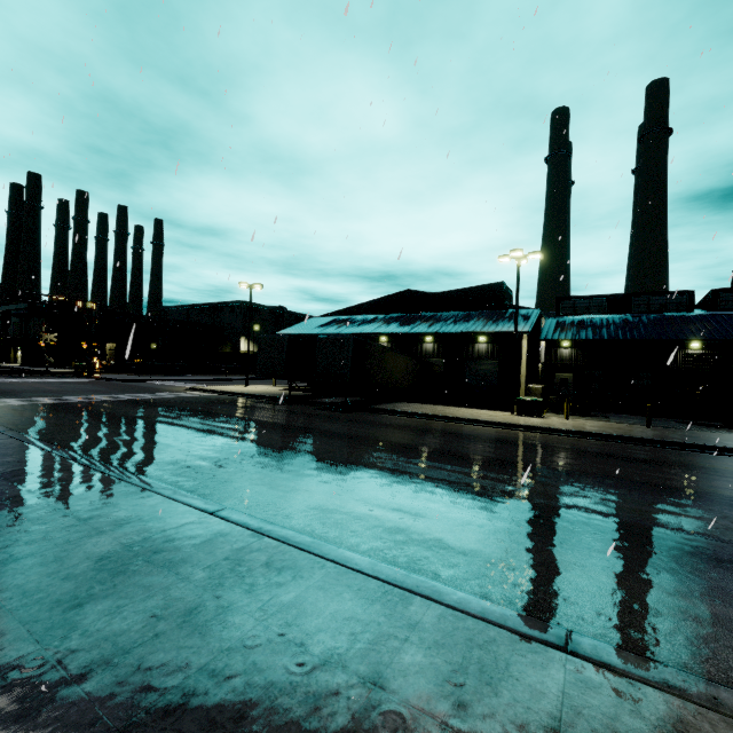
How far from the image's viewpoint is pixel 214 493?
7.57 meters

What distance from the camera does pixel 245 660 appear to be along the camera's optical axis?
120 inches

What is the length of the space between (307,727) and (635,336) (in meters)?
32.7

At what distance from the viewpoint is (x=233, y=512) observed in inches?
234

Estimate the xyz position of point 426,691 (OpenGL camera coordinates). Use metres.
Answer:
(0.46, -2.51, -2.83)

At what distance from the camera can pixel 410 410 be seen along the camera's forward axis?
72.0 ft

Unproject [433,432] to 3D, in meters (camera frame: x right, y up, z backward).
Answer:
(2.96, -2.91, -16.22)

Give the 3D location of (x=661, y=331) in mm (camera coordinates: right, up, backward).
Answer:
(22167, 2626, -27547)

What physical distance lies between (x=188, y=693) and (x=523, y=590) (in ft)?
12.7

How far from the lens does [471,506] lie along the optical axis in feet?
24.5

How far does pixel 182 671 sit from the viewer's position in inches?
114

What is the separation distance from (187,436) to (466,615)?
11729 mm

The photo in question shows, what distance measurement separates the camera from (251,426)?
15.5 metres

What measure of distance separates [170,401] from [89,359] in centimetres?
2780

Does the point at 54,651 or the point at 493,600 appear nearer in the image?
the point at 54,651

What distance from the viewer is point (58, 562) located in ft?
14.2

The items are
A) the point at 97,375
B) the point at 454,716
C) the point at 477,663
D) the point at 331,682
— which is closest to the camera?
the point at 454,716

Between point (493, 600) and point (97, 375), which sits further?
point (97, 375)

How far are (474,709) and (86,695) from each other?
283 centimetres

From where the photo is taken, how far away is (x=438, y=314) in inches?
1347

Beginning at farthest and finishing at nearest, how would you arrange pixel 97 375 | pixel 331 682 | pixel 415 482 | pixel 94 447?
pixel 97 375, pixel 94 447, pixel 415 482, pixel 331 682

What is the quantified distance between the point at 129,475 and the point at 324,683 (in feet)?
21.3
